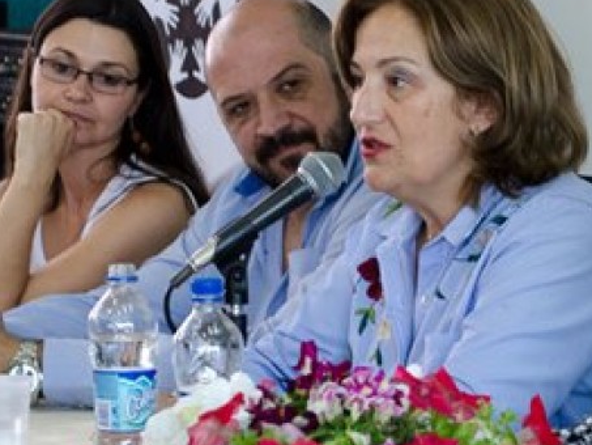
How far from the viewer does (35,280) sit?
368 centimetres

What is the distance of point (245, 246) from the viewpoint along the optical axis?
9.59 ft

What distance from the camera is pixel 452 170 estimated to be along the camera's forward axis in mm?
2846

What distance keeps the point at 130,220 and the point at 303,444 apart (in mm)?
2009

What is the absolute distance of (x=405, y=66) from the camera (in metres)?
2.84

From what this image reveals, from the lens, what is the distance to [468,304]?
2.79m

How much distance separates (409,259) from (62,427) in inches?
19.0

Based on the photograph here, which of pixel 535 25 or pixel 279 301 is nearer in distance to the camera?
pixel 535 25

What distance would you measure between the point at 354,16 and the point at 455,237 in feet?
1.08

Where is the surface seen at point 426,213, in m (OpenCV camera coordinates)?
(0.16, -0.01, 2.90)

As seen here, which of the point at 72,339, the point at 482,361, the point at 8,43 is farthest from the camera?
the point at 8,43

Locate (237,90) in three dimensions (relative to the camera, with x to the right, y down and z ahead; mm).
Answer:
(-87, -194, 3480)

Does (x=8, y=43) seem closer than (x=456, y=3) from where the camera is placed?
No

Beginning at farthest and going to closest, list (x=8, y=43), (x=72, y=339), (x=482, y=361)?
(x=8, y=43), (x=72, y=339), (x=482, y=361)

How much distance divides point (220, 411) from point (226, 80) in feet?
5.61

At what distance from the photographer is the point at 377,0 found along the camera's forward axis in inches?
115

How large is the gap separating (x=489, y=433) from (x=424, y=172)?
102 centimetres

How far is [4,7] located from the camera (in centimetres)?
614

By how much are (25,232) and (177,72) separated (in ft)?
3.92

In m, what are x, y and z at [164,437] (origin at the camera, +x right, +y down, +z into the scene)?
(-0.10, 0.17, 1.86)

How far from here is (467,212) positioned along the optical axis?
285cm

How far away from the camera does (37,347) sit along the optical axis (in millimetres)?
3117

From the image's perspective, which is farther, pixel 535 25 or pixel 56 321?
pixel 56 321
